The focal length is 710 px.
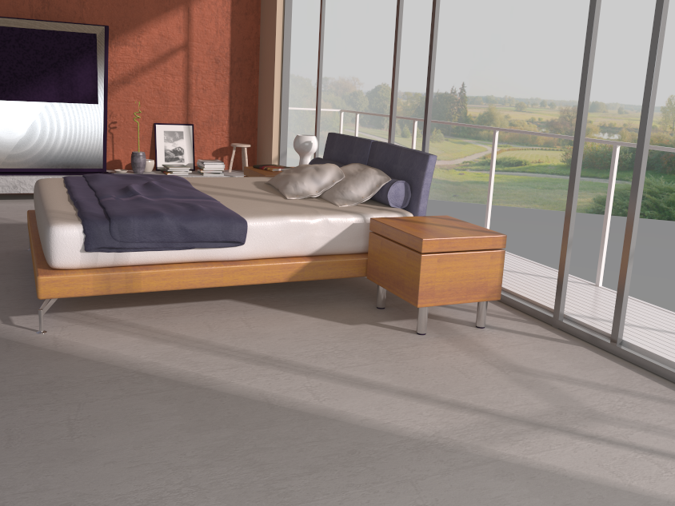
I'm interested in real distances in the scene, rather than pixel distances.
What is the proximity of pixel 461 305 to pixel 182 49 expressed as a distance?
17.3 feet

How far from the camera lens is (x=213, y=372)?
132 inches

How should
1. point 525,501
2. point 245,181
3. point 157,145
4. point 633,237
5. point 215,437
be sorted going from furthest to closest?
1. point 157,145
2. point 245,181
3. point 633,237
4. point 215,437
5. point 525,501

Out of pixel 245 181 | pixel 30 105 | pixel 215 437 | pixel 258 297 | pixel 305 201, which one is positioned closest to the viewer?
pixel 215 437

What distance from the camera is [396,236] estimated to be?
4059 millimetres

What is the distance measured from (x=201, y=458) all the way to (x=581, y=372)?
198cm

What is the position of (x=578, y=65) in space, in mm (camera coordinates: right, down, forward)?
(7873, -6111, 22860)

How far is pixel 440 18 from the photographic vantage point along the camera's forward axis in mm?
23708

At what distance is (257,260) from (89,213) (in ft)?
3.19

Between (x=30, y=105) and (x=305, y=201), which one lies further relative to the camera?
(x=30, y=105)

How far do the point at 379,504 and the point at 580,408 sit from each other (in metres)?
1.23

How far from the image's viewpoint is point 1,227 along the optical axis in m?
6.19

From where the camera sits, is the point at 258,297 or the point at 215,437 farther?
the point at 258,297

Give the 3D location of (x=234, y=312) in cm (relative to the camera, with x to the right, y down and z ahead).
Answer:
(-61, 35, 423)

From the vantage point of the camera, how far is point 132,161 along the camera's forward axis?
26.1 feet

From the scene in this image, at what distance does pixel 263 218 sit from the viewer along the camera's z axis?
419cm

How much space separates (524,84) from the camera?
2343 cm

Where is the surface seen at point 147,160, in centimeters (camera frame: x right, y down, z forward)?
(-220, -108, 825)

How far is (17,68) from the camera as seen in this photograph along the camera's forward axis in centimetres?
723

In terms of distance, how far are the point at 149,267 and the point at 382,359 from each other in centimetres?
139

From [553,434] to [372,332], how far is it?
4.36 feet

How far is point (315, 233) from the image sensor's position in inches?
170

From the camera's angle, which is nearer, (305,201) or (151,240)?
(151,240)
